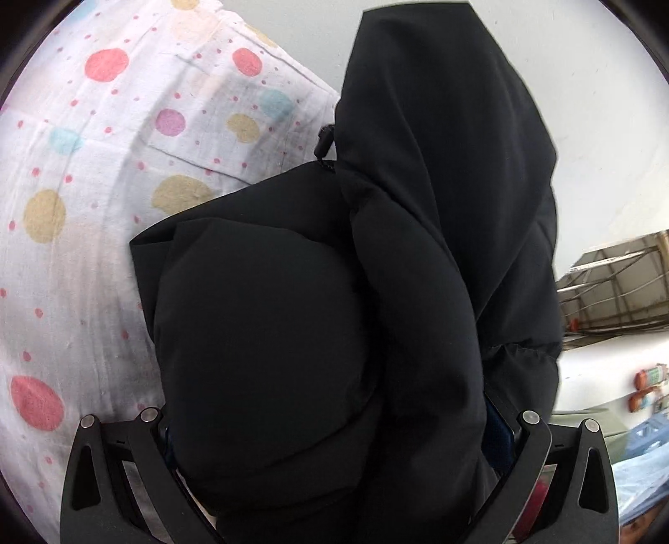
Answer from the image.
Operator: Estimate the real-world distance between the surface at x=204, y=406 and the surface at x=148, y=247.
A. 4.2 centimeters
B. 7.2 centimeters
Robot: B. 7.2 centimeters
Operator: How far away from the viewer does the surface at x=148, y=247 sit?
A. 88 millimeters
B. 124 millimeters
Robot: A. 88 millimeters
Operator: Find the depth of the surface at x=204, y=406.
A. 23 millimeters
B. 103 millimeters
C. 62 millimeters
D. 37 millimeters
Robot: C. 62 millimeters
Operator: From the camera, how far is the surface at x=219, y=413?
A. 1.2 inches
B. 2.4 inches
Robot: B. 2.4 inches
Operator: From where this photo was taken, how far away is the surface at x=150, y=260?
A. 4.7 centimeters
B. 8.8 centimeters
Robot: B. 8.8 centimeters
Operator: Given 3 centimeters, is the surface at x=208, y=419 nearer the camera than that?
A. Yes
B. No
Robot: B. No
